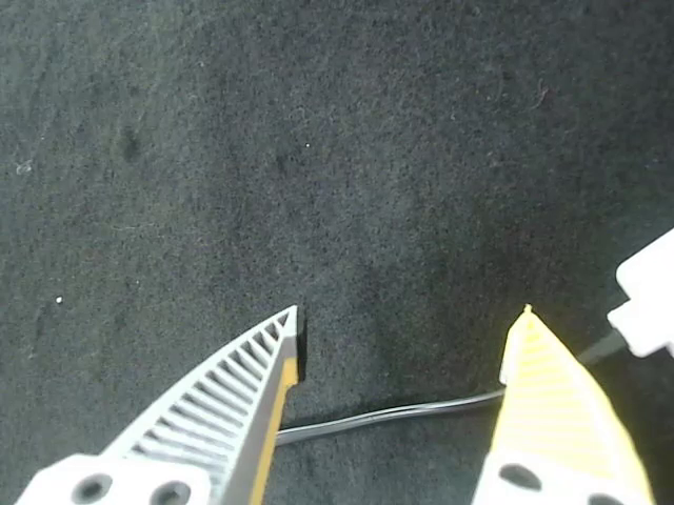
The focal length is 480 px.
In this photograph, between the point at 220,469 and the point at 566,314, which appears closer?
the point at 220,469

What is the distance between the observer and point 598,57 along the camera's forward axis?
5.07 inches

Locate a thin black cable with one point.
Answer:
(379,413)

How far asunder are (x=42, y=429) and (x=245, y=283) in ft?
0.335

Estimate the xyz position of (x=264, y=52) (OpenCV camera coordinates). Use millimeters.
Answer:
(-20, -63, 157)

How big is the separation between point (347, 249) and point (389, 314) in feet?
0.076

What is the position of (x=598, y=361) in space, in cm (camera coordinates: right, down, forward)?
(7.2, 3.1, 12.7)

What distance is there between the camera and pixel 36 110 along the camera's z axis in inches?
7.28

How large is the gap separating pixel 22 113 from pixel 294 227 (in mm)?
122

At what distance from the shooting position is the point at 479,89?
0.137 meters

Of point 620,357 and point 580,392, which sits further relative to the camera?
point 620,357

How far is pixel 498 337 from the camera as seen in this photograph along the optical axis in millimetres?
134

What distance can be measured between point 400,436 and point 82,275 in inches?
4.94

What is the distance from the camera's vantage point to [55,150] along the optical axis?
18.2 cm

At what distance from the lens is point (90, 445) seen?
175 mm

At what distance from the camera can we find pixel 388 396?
5.63 inches

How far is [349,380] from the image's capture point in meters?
0.147
